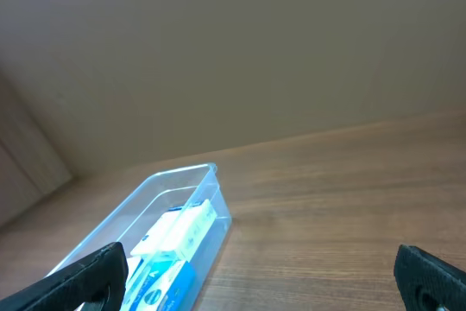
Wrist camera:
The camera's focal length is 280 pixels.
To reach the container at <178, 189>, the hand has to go left.
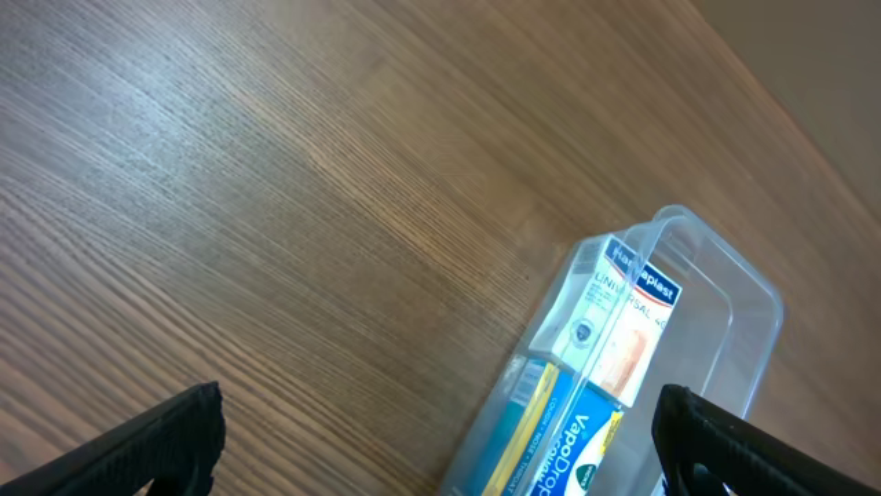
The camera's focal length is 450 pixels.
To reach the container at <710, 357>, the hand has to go right.
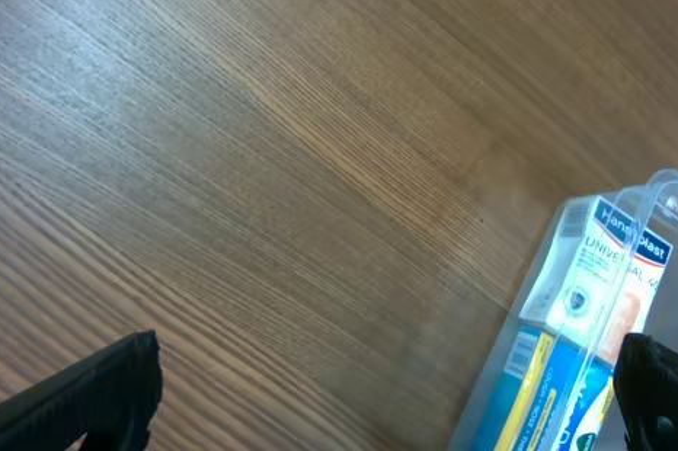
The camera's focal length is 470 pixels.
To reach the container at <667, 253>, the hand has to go right.
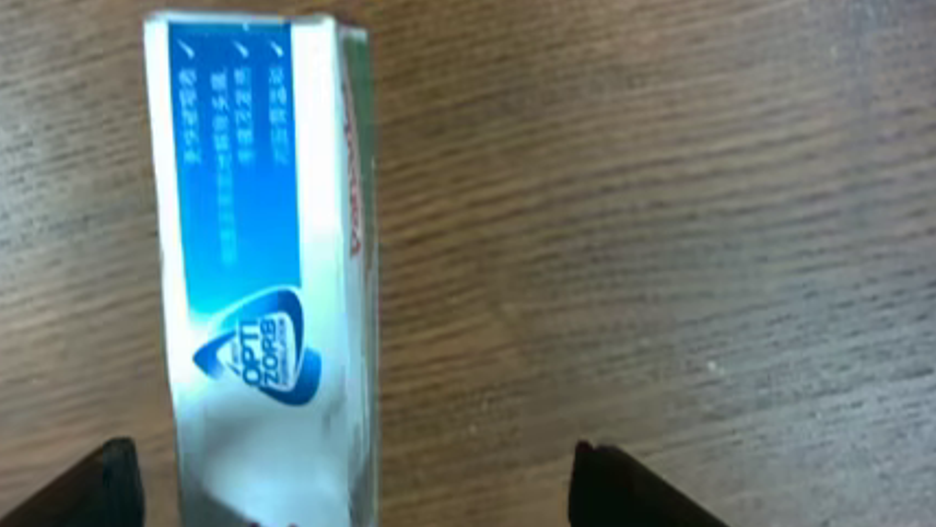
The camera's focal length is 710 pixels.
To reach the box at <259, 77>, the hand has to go left.
